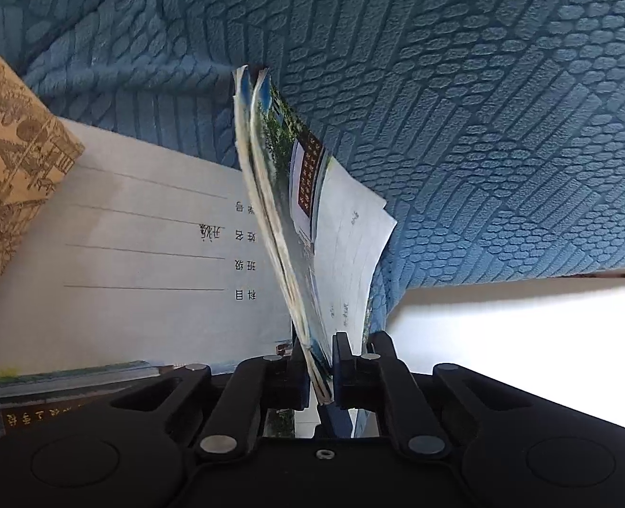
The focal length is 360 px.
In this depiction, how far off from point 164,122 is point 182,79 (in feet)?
0.088

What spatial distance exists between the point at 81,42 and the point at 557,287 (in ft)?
1.692

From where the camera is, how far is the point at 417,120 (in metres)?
0.211

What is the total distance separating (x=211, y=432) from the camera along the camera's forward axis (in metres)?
0.062

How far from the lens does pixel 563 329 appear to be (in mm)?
345

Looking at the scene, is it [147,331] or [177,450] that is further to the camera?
[147,331]

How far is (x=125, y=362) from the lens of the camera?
135 millimetres

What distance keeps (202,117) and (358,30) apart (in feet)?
0.315

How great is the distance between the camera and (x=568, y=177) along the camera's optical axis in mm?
206

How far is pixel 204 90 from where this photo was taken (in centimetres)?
16.8

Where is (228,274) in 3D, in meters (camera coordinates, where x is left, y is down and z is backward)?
(0.045, 0.011, -0.187)

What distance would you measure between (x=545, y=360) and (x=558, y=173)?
0.251 meters

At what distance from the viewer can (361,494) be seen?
47 mm

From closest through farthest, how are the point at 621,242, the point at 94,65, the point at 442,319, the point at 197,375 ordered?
the point at 197,375 → the point at 94,65 → the point at 621,242 → the point at 442,319

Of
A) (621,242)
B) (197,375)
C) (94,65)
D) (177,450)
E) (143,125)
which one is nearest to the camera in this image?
(177,450)

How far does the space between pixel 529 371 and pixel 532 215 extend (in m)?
0.212

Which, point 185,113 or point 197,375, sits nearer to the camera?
point 197,375

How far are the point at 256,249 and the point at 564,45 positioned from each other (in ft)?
0.701

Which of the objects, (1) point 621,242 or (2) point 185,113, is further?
(1) point 621,242

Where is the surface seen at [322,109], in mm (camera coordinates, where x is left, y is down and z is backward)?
(-6, -95, -219)

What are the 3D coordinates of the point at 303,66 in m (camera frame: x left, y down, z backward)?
(0.006, -0.112, -0.190)

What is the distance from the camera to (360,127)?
0.229 metres

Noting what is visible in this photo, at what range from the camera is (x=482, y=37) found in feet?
0.477
